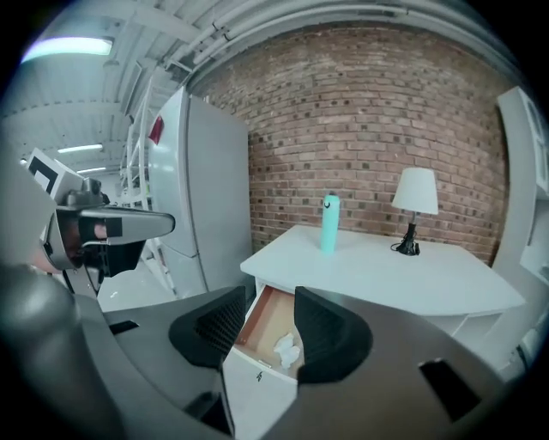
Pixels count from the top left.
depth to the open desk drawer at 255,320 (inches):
16.5
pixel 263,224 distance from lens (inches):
40.0
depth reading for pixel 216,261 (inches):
28.0
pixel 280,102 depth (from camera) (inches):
28.5
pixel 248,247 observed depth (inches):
39.5
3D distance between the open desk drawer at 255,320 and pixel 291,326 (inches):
5.4
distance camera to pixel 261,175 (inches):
36.6
